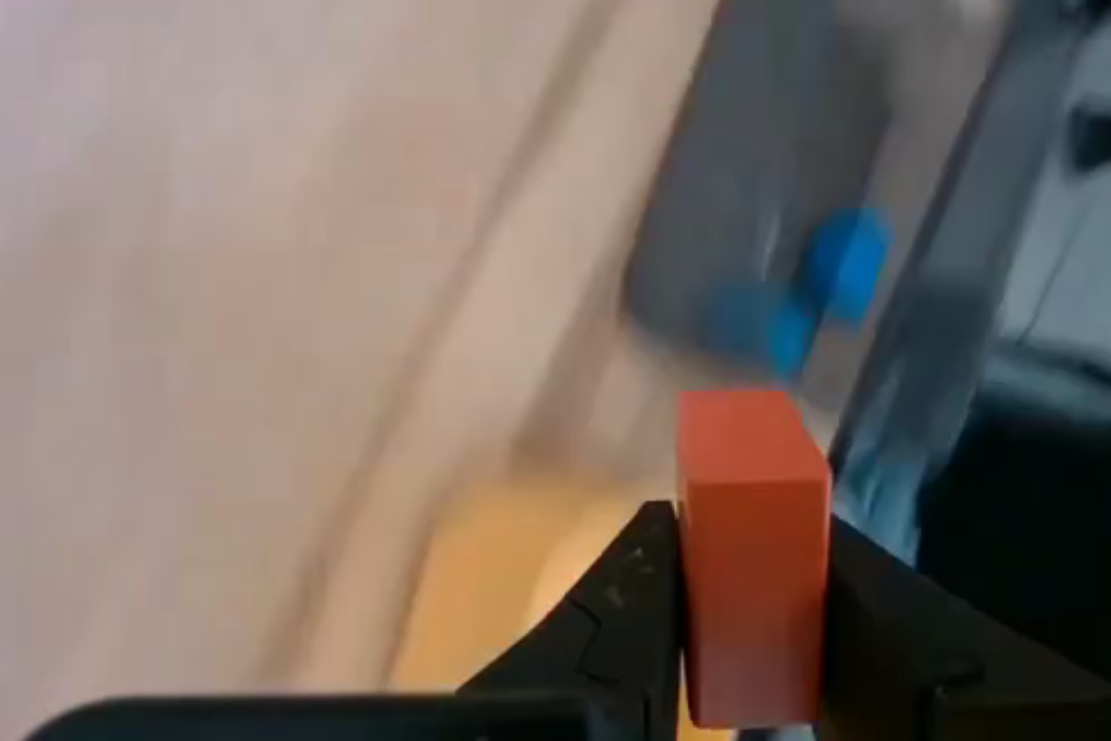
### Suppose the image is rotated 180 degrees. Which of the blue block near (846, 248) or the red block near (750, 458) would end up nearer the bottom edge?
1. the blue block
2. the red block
1. the blue block

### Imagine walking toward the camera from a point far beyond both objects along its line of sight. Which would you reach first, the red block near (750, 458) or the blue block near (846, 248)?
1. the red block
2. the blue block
2. the blue block

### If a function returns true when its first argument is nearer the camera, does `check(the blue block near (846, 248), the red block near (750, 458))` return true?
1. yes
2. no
2. no

